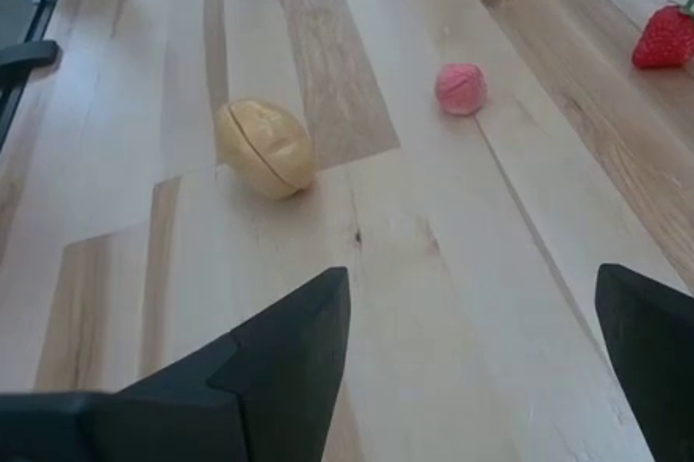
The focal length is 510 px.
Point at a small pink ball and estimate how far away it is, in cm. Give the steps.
Pixel: (461, 86)
Edge pixels: (461, 64), (461, 115)
Apparent span = 115 − 64 = 51 px
True span ≈ 2.7 cm
Distance from the camera = focal length × true span ÷ apparent span = 510 × 2.7 ÷ 51 = 27.0 cm
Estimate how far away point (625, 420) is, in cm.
17.5
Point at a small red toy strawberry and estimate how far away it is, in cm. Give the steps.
Pixel: (677, 38)
Edge pixels: (669, 4), (687, 59)
Apparent span = √((687 − 669)² + (59 − 4)²) = 58 px
True span ≈ 3.1 cm
Distance from the camera = focal length × true span ÷ apparent span = 510 × 3.1 ÷ 58 = 27.3 cm
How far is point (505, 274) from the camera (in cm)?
21.6
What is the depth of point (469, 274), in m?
0.22
